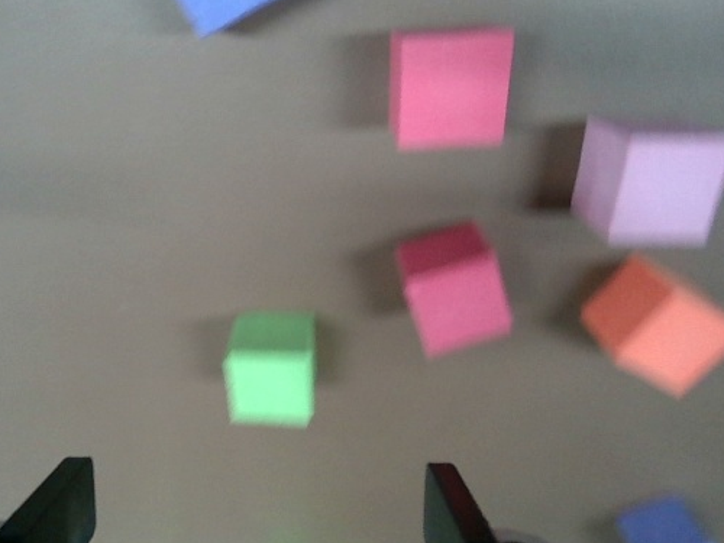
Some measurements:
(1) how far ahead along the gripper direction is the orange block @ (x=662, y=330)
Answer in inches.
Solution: 8.5 inches in the pointing direction.
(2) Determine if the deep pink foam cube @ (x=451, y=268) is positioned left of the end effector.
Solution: No
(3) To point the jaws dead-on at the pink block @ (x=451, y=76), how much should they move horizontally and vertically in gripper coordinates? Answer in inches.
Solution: To center the pink block @ (x=451, y=76) on the tool axis, the gripper moves 3.8 inches to the right and 6.3 inches up.
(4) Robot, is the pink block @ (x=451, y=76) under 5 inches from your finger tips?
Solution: No
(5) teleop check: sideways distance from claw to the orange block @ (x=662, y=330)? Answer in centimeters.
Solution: That's 26.0 centimeters to the right.
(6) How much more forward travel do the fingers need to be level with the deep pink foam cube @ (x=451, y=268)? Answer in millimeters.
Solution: Around 205 millimeters forward.
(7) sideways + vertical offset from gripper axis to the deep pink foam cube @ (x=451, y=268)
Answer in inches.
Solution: Shift 4.4 inches to the right and 2.0 inches up.
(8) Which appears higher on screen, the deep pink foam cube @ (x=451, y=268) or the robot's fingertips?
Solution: In the image, the deep pink foam cube @ (x=451, y=268) appears higher than the robot's fingertips.
